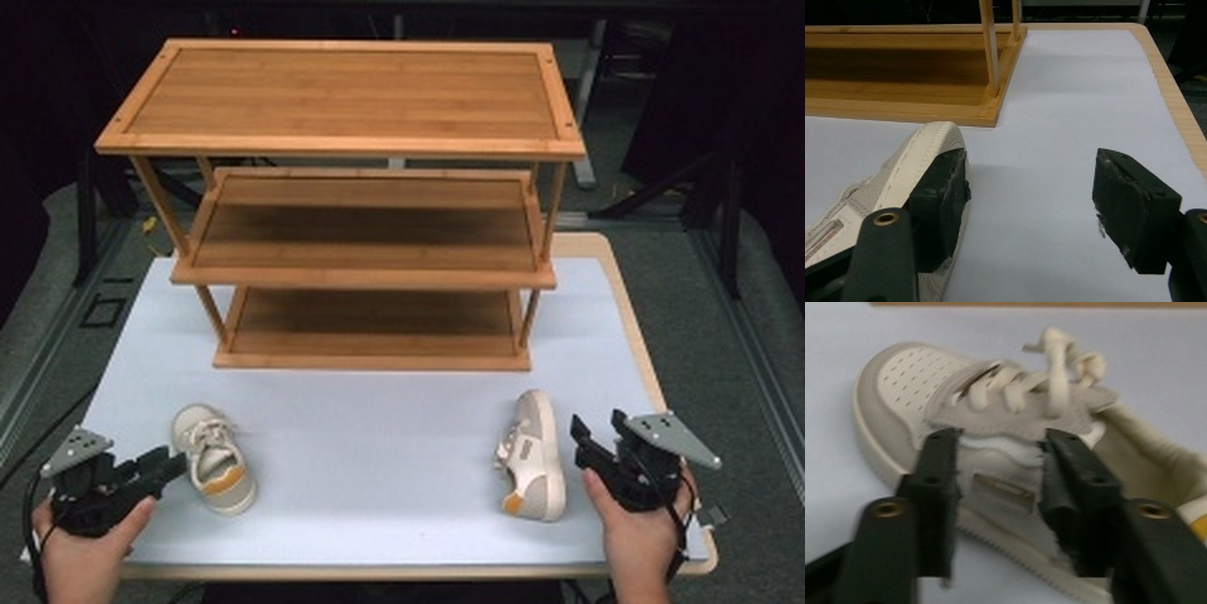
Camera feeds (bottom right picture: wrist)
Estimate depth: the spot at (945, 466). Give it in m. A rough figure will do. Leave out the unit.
0.08
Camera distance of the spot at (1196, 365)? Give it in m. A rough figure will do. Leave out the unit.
0.31
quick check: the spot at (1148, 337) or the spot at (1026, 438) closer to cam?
spot at (1026, 438)
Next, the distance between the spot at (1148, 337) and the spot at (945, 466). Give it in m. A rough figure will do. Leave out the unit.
0.29
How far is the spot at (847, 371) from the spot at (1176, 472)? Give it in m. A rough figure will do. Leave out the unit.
0.17
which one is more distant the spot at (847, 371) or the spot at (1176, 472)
spot at (847, 371)
